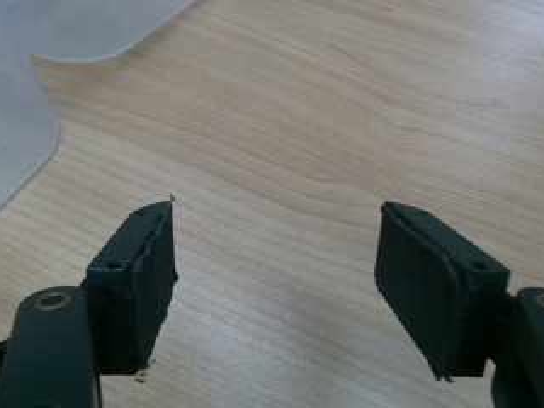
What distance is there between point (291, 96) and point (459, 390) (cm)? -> 15.5 centimeters
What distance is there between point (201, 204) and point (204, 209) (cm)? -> 0.3 centimeters
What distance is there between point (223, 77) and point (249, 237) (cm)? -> 10.2 centimeters
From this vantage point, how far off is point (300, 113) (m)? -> 0.200 meters
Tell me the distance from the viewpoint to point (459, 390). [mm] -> 133 millimeters
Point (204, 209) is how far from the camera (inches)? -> 6.3 inches
